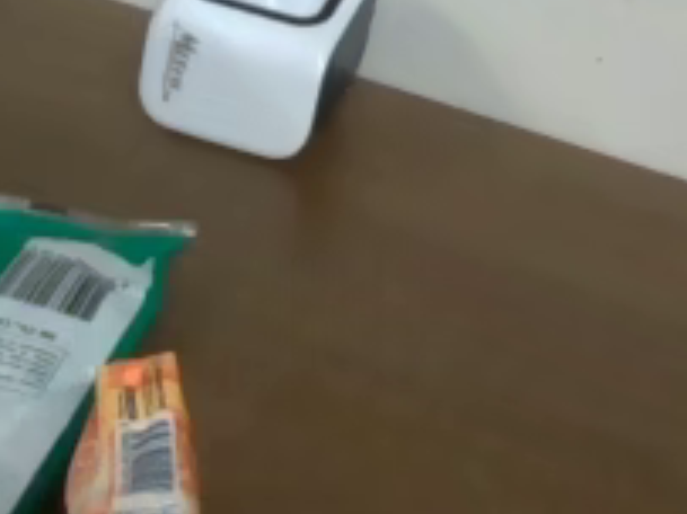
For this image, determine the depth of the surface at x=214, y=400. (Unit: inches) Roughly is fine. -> 15
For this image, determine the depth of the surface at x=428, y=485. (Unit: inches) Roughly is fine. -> 15
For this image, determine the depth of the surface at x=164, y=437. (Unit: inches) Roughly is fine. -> 12
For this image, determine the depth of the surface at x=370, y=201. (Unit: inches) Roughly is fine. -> 21
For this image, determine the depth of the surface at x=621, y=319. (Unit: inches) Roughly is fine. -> 19
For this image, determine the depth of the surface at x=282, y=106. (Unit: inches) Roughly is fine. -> 21
